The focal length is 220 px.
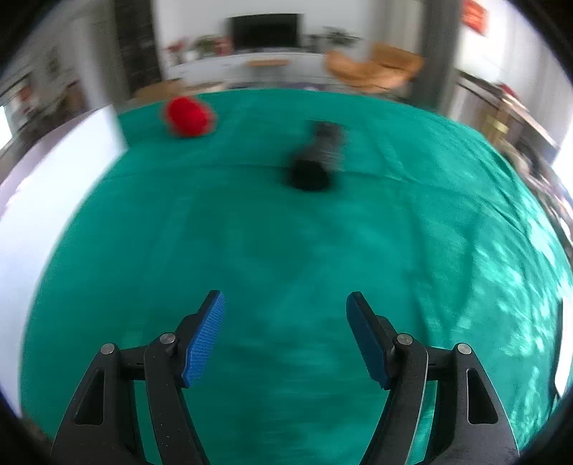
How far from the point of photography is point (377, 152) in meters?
0.246

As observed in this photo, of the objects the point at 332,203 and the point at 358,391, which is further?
the point at 332,203

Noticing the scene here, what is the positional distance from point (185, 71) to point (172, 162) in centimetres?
290.6

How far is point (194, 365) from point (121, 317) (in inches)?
4.06

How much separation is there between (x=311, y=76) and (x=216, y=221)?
2.626 meters

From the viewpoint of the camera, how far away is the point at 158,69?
1968 millimetres

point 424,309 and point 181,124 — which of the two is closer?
point 424,309

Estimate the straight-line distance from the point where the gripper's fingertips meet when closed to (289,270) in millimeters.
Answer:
24

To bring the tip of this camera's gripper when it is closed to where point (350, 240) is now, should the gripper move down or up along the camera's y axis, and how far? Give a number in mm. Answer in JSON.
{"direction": "up", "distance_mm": 34}

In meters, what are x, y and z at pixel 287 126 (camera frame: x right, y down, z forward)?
(0.005, -0.156, 0.283)

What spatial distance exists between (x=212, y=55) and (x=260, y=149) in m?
2.837

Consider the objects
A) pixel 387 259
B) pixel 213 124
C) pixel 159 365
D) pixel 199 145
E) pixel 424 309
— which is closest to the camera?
pixel 159 365

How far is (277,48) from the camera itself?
188.5cm

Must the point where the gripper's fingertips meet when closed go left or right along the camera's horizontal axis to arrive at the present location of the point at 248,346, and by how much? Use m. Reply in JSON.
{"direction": "left", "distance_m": 0.022}

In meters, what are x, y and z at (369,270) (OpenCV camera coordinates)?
(0.061, 0.023, 0.148)

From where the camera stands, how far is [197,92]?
1.944m

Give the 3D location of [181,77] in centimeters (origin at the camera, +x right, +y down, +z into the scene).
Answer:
(-132.7, -206.5, 206.6)

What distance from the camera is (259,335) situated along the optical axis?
121mm

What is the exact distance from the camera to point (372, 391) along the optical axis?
0.098 metres

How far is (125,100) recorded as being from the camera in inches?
89.26

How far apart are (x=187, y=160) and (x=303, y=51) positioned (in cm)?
266.4

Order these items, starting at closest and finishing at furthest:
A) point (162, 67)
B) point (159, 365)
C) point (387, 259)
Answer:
point (159, 365), point (387, 259), point (162, 67)

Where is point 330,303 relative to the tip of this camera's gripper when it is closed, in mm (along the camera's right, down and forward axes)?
(28, 5, 5)

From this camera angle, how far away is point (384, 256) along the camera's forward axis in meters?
0.155

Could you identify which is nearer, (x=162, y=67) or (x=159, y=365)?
(x=159, y=365)

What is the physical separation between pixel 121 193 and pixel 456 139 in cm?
57.5

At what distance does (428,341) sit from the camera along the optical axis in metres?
0.113
